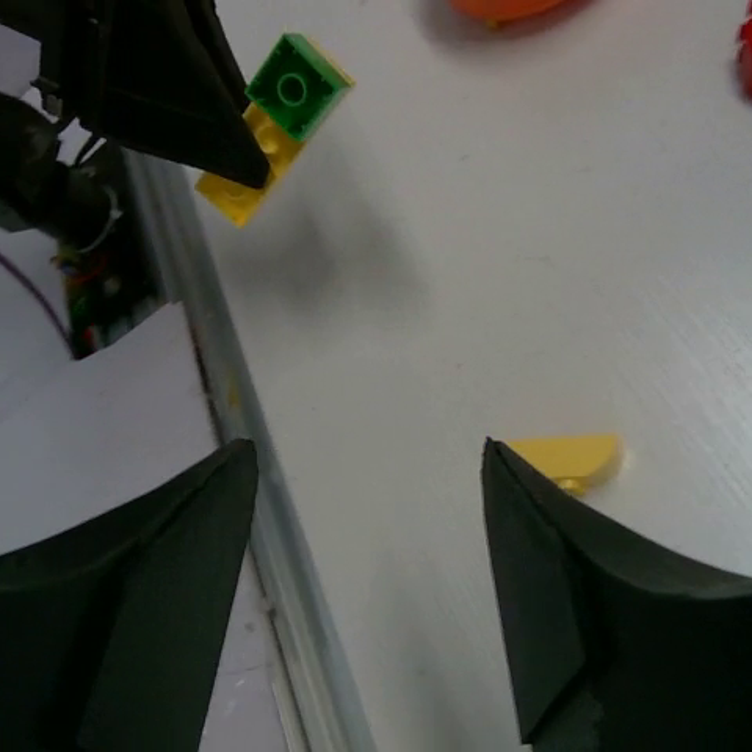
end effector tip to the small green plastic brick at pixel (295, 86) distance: 0.20 m
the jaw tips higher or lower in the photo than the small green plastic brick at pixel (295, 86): lower
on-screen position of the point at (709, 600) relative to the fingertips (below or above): below
